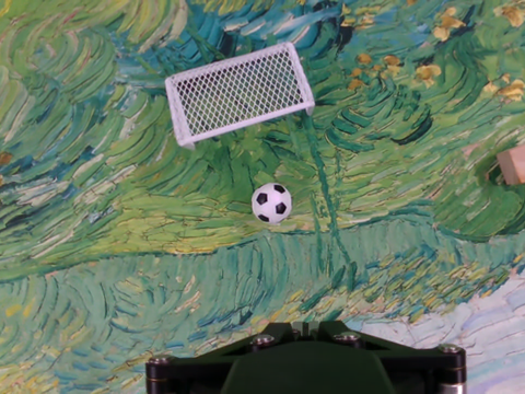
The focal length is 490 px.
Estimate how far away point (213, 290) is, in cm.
44.8
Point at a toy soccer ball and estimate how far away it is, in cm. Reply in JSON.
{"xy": [272, 206], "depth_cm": 41.5}
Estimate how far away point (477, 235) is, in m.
0.453
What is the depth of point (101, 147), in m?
0.445
